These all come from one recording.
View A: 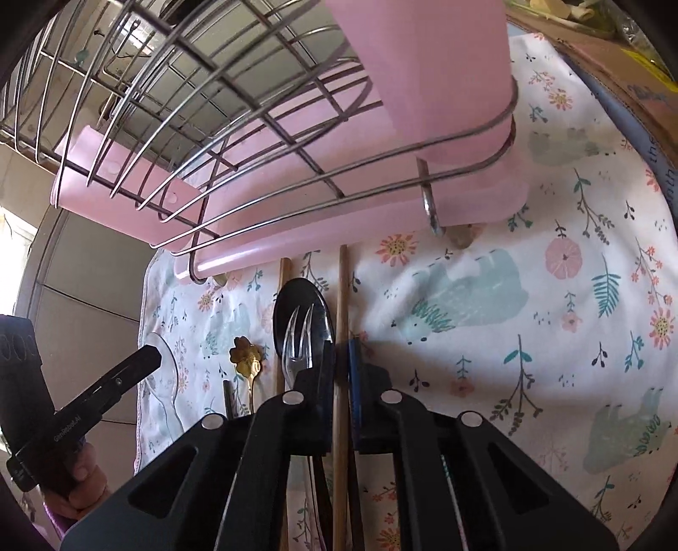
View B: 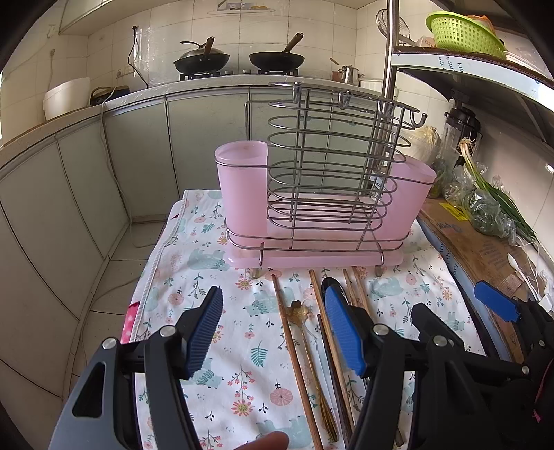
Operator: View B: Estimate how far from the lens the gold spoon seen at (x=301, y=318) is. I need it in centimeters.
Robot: About 24.8 centimetres.
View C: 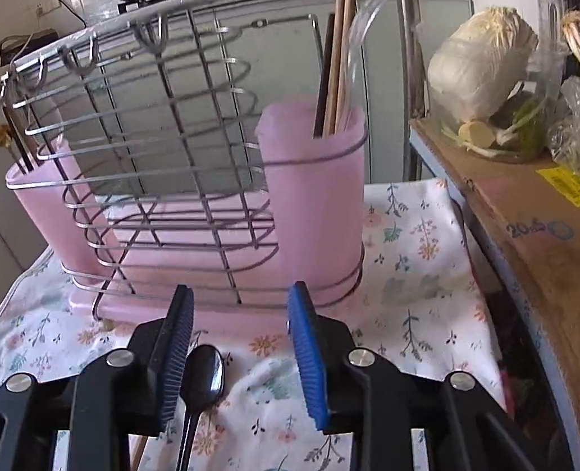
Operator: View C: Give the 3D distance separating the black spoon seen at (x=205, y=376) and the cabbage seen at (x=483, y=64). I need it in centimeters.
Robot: 44.0 centimetres or so.
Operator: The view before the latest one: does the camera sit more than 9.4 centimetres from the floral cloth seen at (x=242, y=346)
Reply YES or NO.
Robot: YES
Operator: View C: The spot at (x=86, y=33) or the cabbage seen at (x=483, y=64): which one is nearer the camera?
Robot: The cabbage seen at (x=483, y=64) is the nearer one.
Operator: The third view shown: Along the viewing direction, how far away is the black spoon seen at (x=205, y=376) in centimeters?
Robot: 23.6 centimetres or so.
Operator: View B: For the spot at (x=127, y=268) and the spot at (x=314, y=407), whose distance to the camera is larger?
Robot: I'd go with the spot at (x=127, y=268).
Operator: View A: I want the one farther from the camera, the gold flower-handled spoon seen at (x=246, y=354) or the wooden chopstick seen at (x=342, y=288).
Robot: That's the gold flower-handled spoon.
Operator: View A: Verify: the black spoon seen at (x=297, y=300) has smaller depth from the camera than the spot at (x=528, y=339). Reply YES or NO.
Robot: NO
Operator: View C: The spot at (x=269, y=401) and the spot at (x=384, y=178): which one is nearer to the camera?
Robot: Pretty sure it's the spot at (x=269, y=401).
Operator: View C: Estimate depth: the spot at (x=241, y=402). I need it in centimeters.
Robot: Estimated at 22.8 centimetres.
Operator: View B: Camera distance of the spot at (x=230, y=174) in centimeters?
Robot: Around 21.3 centimetres.
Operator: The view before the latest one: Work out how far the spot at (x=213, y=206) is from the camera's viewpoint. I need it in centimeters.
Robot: The spot at (x=213, y=206) sits about 40.8 centimetres away.
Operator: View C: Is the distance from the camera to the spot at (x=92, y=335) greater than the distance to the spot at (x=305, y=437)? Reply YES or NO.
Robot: YES
